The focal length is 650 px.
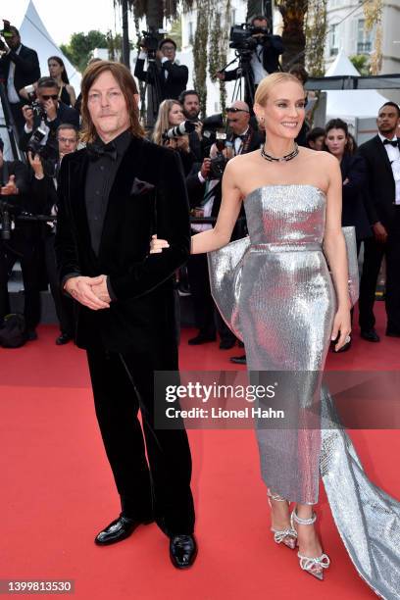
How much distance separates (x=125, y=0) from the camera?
1155 cm

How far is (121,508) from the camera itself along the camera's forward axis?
119 inches

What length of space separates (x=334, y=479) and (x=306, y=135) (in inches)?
184

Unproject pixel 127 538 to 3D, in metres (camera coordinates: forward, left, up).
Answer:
(2.80, 0.31, -1.03)

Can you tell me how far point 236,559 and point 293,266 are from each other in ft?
3.99

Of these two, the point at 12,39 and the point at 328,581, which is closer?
the point at 328,581

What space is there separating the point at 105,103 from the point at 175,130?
3.24 m

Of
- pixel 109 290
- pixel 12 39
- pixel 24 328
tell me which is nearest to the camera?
pixel 109 290

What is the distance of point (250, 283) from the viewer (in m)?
2.58

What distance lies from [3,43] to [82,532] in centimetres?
726

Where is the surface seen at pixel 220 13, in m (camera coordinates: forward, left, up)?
(18.78, -0.58, 8.33)

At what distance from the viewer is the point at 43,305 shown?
6590mm

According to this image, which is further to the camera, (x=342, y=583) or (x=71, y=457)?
(x=71, y=457)

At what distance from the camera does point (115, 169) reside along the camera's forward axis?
7.93 ft

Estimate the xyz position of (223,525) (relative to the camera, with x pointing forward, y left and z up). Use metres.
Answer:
(2.89, -0.10, -1.01)

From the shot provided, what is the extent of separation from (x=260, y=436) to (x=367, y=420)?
1.67 m

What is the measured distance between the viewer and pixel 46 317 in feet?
21.8

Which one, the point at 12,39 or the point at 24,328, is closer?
the point at 24,328

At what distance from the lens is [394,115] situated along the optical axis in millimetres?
6039

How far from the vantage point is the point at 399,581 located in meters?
2.40

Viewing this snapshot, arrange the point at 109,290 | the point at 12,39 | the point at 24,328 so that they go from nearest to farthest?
the point at 109,290, the point at 24,328, the point at 12,39

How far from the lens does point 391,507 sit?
9.05ft

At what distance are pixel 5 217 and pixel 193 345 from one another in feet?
6.68
